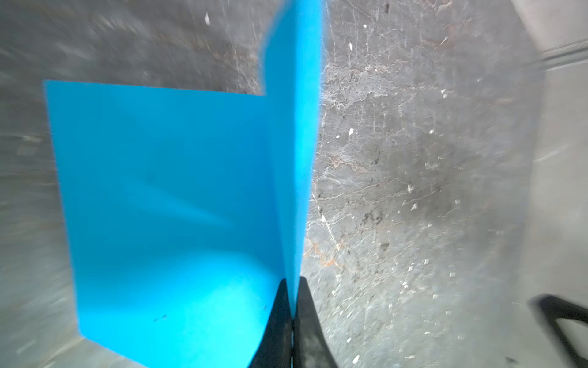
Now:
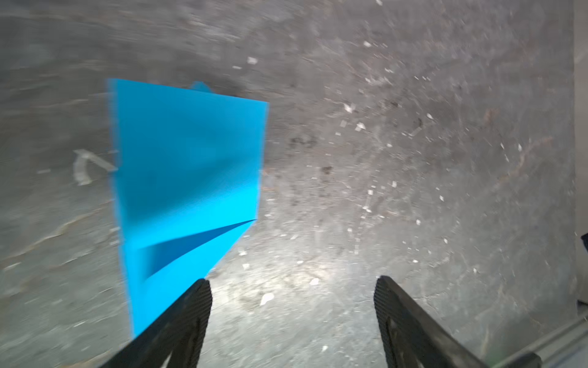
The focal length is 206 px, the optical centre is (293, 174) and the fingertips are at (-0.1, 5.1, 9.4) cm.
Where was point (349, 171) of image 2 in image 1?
[399, 248]
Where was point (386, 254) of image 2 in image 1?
[409, 328]
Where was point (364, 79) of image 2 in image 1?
[423, 163]
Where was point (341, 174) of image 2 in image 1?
[393, 251]
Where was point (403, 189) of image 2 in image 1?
[430, 266]
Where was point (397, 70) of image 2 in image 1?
[444, 159]
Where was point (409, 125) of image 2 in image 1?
[443, 208]
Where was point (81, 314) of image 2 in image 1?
out of view
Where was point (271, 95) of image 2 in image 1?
[359, 169]
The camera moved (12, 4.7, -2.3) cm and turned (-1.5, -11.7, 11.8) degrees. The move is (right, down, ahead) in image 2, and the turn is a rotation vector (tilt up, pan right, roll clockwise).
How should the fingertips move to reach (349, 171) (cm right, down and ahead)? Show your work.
Match in image 1: (399, 248)
Lens distortion: small
With the camera's turn undone = (399, 248) rotated by (1.5, 11.7, -11.8) degrees = (473, 221)
Disparity in x = 473 − 349 = 124 px
Pixels from centre = 473 − 293 = 180 px
Depth = (focal length × move right − pixels from centre × move ahead) / disparity = (206 × 12 − 180 × (-2.3)) / 124 = (2472 − (-414)) / 124 = 2886 / 124 = 23.3 cm
Right of the camera = (x − centre x) × depth / focal length = (349 − 293) × 23.3 / 206 = 6.3 cm
Down from the camera = (y − centre y) × depth / focal length = (171 − 174) × 23.3 / 206 = -0.3 cm
Offset = (right, down, depth) − fingertips = (6.3, -0.3, 23.3) − (-0.1, 5.1, 9.4) = (6.4, -5.4, 13.9) cm
Would the fingertips close on that exact spot? no
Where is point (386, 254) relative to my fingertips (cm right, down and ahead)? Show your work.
Match in image 1: (409, 328)
Lens distortion: small
With the camera's turn undone = (409, 328) rotated by (1.5, 11.7, -11.8) degrees = (505, 310)
Disparity in x = 505 − 386 = 119 px
Pixels from centre = 505 − 293 = 212 px
Depth = (focal length × move right − pixels from centre × move ahead) / disparity = (206 × 12 − 212 × (-2.3)) / 119 = (2472 − (-487.6)) / 119 = 2959.6 / 119 = 24.9 cm
Right of the camera ≈ 11.2 cm
Down from the camera ≈ 9.1 cm
Offset = (right, down, depth) − fingertips = (11.2, 9.1, 24.9) − (-0.1, 5.1, 9.4) = (11.3, 4.0, 15.5) cm
Would the fingertips close on that exact spot? no
